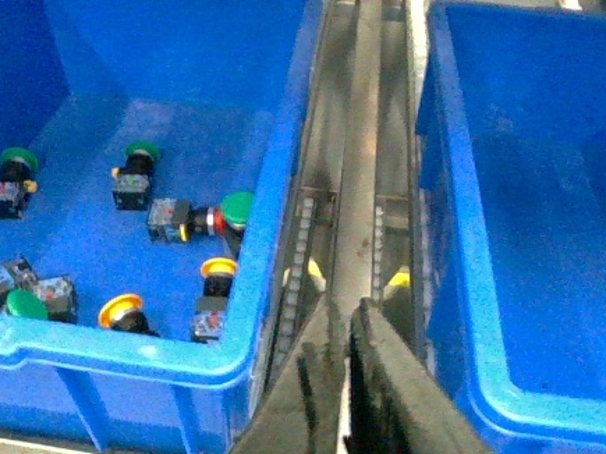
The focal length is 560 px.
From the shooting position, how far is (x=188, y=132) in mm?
700

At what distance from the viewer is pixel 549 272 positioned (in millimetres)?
571

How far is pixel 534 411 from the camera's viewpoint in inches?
10.57

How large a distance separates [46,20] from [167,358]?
57.1cm

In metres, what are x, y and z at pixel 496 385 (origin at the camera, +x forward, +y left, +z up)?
(0.279, -0.095, -0.078)

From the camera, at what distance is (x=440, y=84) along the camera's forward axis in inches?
20.13

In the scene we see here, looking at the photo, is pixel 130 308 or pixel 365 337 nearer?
pixel 365 337

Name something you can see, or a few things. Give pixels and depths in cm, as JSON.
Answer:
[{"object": "metal rail", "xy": [360, 130], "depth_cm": 62.0}]

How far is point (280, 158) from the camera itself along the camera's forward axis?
0.409 m

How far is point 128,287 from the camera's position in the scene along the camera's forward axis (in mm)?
517

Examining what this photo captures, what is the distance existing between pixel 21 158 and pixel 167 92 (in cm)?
21.3

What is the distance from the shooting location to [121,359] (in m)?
0.281

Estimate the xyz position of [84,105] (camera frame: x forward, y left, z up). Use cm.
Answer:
(74.0, 29.7, 16.5)

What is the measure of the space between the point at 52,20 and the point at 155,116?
17.5cm

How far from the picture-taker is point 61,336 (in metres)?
0.289

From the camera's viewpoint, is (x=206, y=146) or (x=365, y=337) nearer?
(x=365, y=337)

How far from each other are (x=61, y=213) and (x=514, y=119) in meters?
0.552

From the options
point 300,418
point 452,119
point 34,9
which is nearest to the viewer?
point 300,418
